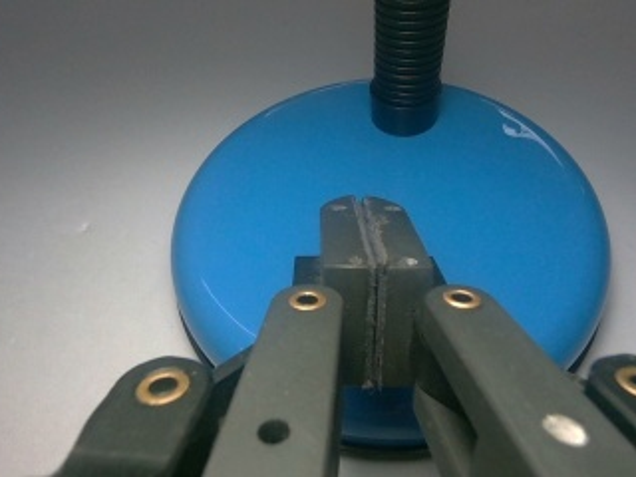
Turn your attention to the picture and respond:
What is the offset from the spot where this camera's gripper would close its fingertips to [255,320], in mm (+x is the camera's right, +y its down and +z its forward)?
(-27, 15, 0)

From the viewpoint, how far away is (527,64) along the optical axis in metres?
0.21

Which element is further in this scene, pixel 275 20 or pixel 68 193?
pixel 275 20

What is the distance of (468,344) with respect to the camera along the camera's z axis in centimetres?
6.2

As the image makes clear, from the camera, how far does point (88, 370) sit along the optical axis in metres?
0.13

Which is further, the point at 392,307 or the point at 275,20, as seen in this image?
the point at 275,20

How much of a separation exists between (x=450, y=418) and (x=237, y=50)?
8.89 inches

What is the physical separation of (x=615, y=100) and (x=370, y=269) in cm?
17.9

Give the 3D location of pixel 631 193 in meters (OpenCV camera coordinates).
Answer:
(0.117, -0.017, 0.158)

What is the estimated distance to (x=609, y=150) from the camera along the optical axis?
0.17 m

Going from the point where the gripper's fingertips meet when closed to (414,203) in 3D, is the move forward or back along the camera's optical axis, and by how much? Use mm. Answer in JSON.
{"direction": "forward", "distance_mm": 19}

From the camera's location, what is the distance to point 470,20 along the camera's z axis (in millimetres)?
239

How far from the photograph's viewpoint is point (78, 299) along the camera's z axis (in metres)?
0.15

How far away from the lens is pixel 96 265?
15.7 cm

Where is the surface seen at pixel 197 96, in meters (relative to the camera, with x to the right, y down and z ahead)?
(-0.060, -0.071, 0.215)

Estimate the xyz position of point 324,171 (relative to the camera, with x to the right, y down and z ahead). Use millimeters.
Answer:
(2, -22, 141)

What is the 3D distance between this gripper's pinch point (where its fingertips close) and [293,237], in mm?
25

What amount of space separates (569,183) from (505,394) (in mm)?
104

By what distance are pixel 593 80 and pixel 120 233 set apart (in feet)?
0.72

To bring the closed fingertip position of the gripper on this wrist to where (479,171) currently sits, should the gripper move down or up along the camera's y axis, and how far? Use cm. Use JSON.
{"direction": "up", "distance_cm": 2.8}

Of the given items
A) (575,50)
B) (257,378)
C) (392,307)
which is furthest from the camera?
(575,50)

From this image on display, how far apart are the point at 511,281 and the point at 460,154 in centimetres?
4.9

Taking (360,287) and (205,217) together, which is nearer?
(360,287)

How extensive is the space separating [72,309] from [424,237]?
118 mm

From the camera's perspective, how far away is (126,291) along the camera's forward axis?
0.15 m

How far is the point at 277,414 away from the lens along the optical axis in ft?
0.17

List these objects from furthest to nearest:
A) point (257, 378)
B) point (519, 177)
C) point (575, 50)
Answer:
point (575, 50), point (519, 177), point (257, 378)
